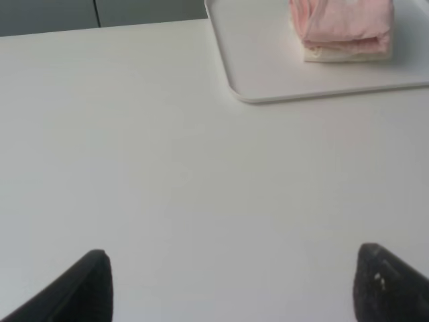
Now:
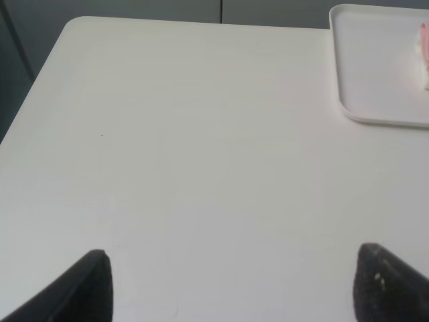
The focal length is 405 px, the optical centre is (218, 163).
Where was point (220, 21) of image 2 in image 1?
[98, 25]
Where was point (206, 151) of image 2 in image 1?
[108, 162]
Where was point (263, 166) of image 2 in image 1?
[169, 164]
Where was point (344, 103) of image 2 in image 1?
[234, 88]
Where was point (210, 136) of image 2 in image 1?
[110, 146]
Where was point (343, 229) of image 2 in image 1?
[256, 208]
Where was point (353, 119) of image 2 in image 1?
[246, 102]
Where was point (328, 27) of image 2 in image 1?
[206, 16]
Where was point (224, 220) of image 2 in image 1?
[141, 227]
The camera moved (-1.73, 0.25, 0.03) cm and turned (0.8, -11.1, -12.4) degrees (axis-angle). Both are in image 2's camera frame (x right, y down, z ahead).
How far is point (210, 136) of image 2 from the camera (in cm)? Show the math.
In image 1: (110, 146)
Lens distortion: small
Corrected for the turn = (110, 146) rotated by (-0.8, 11.1, 12.4) degrees = (196, 138)
Shift in x = 196 − 210 = -14 px
Pixels from centre = 196 − 218 = -22 px
Depth = (focal length × move right − pixels from centre × move ahead) / shift = (405 × (-1.73) − (-22) × 0.03) / (-14) = (-700.65 − (-0.66)) / (-14) = -699.99 / (-14) = 50.0 cm
